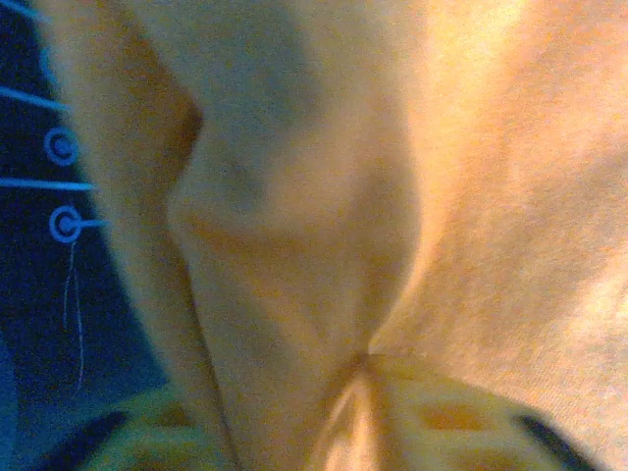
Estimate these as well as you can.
From the lens, the spot at column 45, row 350 is about 172mm away.
From the lens, the spot at column 98, row 339 is about 200mm away.
From the lens, the spot at column 69, row 312 is about 184mm away.
From the lens, the spot at column 99, row 271 is about 201mm away.
From the lens, the spot at column 124, row 312 is about 217mm away.
